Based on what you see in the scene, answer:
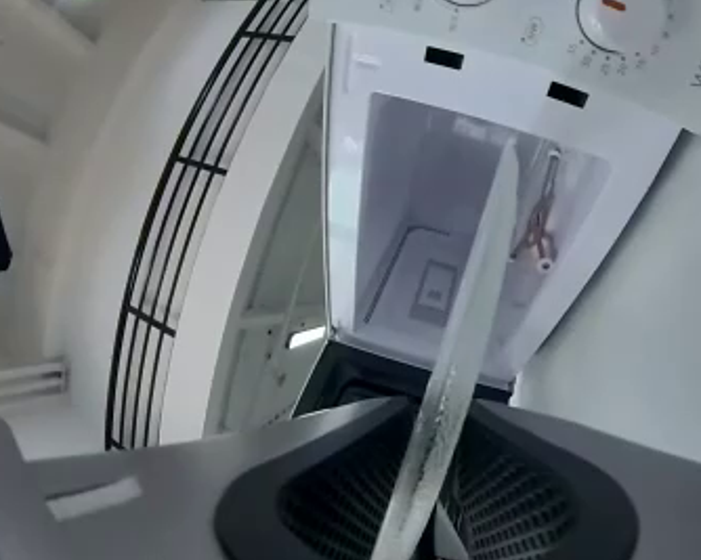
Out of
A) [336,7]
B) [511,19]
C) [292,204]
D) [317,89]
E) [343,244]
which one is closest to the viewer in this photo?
[511,19]

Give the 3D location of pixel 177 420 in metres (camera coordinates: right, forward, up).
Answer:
(-1.703, 2.947, -1.329)

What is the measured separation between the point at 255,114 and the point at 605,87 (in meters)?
3.16

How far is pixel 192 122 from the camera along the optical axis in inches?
125.01

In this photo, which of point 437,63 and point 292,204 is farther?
point 292,204

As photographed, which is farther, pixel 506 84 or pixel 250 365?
pixel 250 365

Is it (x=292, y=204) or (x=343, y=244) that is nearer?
(x=343, y=244)

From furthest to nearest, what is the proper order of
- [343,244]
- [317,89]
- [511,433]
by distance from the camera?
[317,89], [343,244], [511,433]

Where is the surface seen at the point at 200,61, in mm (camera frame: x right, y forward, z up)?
(-1888, 3261, 2443)

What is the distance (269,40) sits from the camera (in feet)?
9.84

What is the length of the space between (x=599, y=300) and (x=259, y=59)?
3853 mm

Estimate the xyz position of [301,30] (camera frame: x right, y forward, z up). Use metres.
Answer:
(-0.618, 2.673, 2.393)

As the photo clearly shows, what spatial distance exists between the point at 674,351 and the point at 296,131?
3017 millimetres

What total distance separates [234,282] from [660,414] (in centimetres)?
291.1

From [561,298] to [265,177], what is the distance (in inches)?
110.35

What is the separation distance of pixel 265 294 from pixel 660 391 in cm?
381.6

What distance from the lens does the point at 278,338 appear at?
14.720 ft

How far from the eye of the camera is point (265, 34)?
118.16 inches

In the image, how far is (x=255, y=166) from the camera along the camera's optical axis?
108.17 inches

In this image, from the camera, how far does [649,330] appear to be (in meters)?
0.15

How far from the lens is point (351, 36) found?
0.17 meters

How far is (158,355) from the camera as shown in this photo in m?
3.22

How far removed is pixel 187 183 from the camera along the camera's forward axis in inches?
124.40
